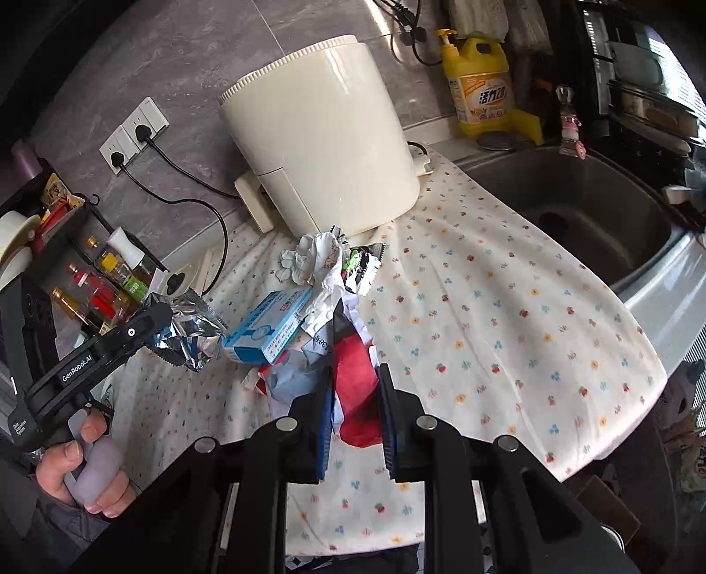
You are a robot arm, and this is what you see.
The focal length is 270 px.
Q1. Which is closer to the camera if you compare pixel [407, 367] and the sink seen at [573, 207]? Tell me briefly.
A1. Pixel [407, 367] is the nearer one.

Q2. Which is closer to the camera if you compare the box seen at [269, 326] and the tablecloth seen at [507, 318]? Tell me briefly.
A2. The tablecloth is the nearer one.

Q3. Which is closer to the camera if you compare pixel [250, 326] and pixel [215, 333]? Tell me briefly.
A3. Pixel [215, 333] is the nearer one.

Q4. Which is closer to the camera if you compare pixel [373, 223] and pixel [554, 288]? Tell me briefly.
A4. Pixel [554, 288] is the nearer one.

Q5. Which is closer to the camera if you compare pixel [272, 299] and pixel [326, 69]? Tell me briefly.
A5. Pixel [326, 69] is the nearer one.

